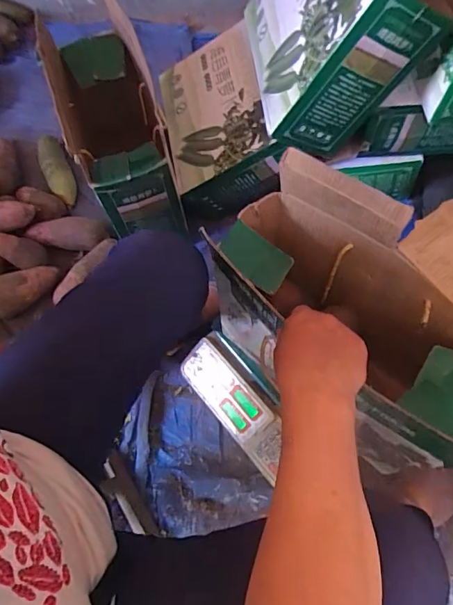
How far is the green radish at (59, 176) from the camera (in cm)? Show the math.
Edge pixels: (44, 135), (71, 209)
Real size ≈ 17.2 cm
Size in pixels = √((71 - 44)² + (209 - 135)²) = 79 px
Focal length ≈ 450 px
Depth = focal length · real size / size in pixels = 450 · 17.2 / 79 = 98.0 cm
